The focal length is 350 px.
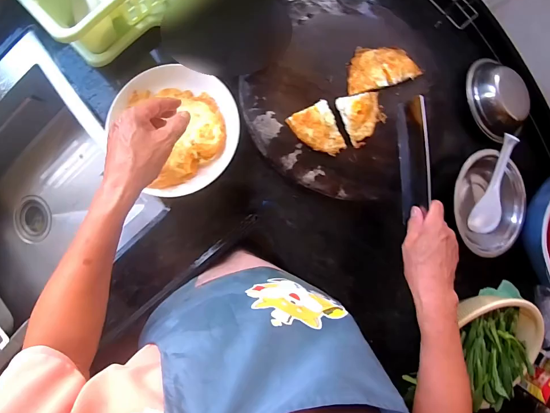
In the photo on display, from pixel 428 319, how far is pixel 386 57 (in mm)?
395

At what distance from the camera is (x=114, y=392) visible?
211 millimetres

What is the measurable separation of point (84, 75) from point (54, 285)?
367 mm

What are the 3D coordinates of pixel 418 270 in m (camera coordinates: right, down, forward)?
(0.181, 0.078, 0.408)

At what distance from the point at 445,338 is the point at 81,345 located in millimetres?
430

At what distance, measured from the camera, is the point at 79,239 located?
32.7 cm

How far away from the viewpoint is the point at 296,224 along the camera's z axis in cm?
56.4

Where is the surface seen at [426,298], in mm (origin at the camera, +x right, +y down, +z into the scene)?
(189, 111, 394)

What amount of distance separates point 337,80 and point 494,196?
0.367 metres

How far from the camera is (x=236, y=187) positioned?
55.2 cm

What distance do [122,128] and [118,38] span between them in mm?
221

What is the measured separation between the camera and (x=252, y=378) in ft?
0.779

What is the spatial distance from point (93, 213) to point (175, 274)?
230 millimetres

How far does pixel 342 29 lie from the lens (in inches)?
20.34

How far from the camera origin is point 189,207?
0.539 metres

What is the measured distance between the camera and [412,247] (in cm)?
43.3

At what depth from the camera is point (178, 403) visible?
205mm

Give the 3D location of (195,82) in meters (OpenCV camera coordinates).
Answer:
(-0.121, -0.192, 0.509)
